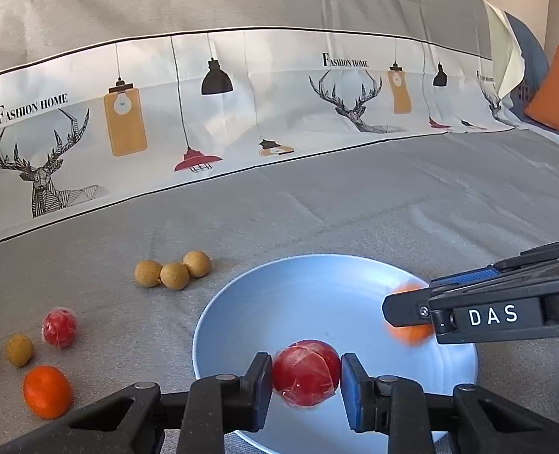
Estimate depth: point 339,397. Measure in inches.
Answer:
8.7 inches or so.
Estimate depth: point 178,156. Measure in inches.
Answer:
23.5 inches or so.
Estimate depth: point 557,156. Measure in inches.
Answer:
30.6 inches or so.
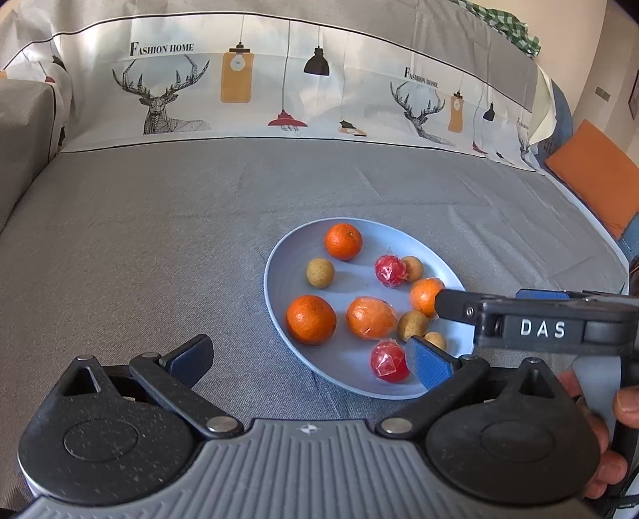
Estimate depth: point 220,179. Measure in inches.
Answer:
14.5 inches or so.
Estimate depth: point 294,72. Measure in inches.
Answer:
20.6 inches or so.
Estimate depth: point 192,189. Measure in inches.
Answer:
13.5 inches or so.
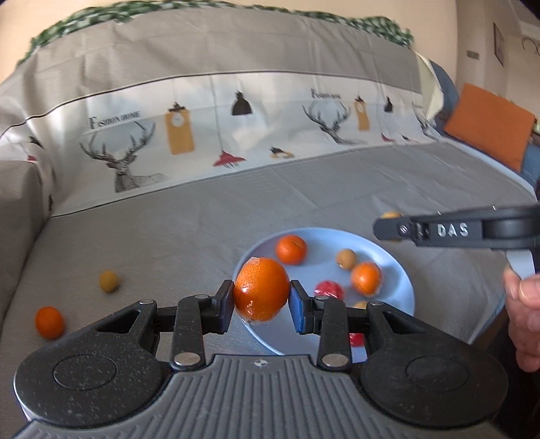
Estimate depth: point 288,229. Measure in inches.
Answer:
15.1 inches or so.
Estimate depth: point 306,56. Measure in inches.
Answer:
25.8 inches or so.
Estimate depth: point 177,175. Measure in inches.
Answer:
21.2 inches or so.
